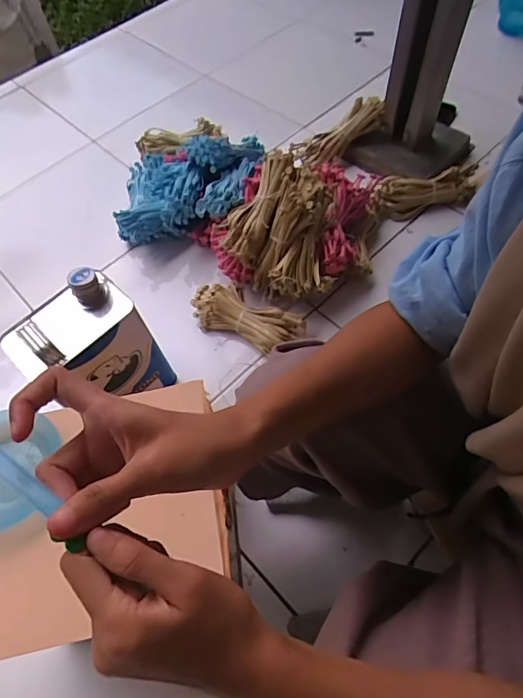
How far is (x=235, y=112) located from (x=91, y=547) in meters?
1.30

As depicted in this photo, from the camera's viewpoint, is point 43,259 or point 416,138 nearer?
point 416,138

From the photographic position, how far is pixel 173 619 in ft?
0.66

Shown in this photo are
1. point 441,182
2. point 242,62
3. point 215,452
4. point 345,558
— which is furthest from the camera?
point 242,62

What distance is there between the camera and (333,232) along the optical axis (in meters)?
0.77

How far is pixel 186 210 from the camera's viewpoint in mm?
822

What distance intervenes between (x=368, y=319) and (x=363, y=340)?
25 millimetres

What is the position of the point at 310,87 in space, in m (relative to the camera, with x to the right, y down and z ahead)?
(0.148, -0.787, 1.325)

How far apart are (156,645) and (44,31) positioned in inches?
76.35

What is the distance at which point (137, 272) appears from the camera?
978 millimetres

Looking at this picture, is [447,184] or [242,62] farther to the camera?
[242,62]

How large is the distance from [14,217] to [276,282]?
0.88 metres

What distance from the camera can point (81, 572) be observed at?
208 millimetres

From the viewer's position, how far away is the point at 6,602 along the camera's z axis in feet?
1.40

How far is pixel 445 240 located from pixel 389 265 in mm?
551

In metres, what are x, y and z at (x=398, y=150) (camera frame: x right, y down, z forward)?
(0.301, -0.435, 0.964)

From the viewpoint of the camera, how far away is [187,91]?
115.0 cm

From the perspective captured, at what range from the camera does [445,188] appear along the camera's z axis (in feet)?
2.92

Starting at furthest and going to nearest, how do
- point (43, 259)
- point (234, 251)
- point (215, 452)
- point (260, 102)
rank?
point (43, 259)
point (260, 102)
point (234, 251)
point (215, 452)

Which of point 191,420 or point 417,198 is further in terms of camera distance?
point 417,198

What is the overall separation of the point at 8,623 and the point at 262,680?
1.075 feet

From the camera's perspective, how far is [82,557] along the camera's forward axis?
0.21 m

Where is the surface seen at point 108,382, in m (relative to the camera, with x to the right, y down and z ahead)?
(-0.222, 0.048, 0.637)
